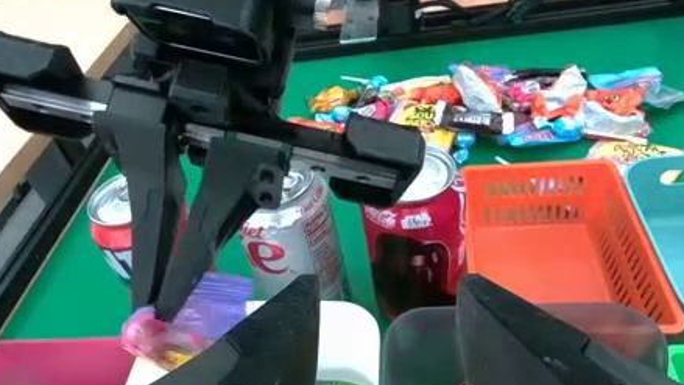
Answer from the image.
- Please give distance of the point at (614, 84) from the point at (352, 345).
A) 9.3cm B) 42.2cm C) 19.8cm D) 4.4cm
- B) 42.2cm
- Between the point at (435, 47) and the point at (591, 88), what's the distance?
A) 10.5cm B) 21.0cm C) 2.6cm D) 5.3cm
- B) 21.0cm
- Has the point at (371, 80) got more than 90cm of space between it and the camera?
A) Yes B) No
- B) No
- I need to know: is the point at (614, 84) over 80cm from the camera?
A) Yes B) No
- B) No
- how far is the point at (371, 80) from the point at (387, 318) in real life
A) 71.7cm B) 35.2cm
- B) 35.2cm
- So how far away from us is the point at (352, 345) in this picture?
A) 29.7cm B) 43.5cm C) 63.9cm
- A) 29.7cm
- Now determine: the point at (435, 47) or the point at (387, 318), which is farther from the camera?
A) the point at (387, 318) B) the point at (435, 47)
- B) the point at (435, 47)
- Camera distance of the point at (591, 88)?
A) 55.0cm B) 83.5cm C) 126.7cm
- A) 55.0cm
